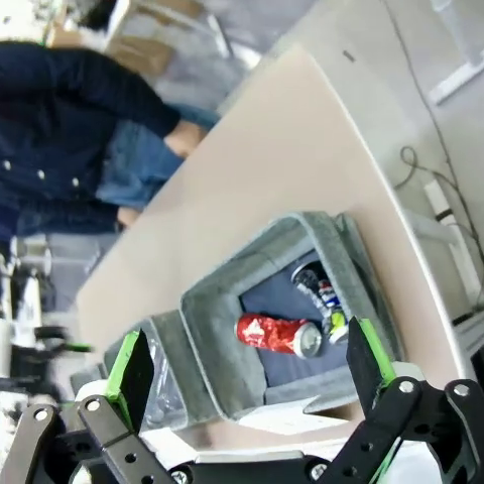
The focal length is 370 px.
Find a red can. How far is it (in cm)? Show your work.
Position in the image: (297, 337)
Edge pixels: (274, 351), (281, 319)
Apparent size = √((281 - 274)² + (351 - 319)²) = 33 px
Real size ≈ 4.7 cm
Depth = focal length · real size / apparent size = 370 · 4.7 / 33 = 52.7 cm
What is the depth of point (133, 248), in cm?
95.9
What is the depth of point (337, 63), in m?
1.49
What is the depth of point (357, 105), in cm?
140.8
